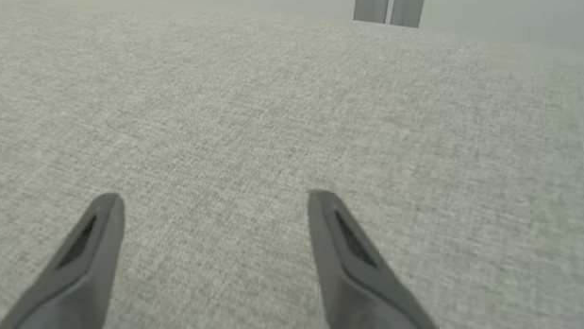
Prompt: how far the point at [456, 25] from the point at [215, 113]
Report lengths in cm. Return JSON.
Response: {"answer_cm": 47.4}

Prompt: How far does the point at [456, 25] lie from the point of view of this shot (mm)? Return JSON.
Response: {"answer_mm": 577}

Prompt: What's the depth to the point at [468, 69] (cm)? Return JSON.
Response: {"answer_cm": 22.1}

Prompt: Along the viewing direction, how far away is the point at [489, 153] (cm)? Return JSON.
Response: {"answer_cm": 16.4}

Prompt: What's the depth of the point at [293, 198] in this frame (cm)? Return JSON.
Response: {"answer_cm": 14.1}

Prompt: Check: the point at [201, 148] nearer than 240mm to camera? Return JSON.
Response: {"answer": true}

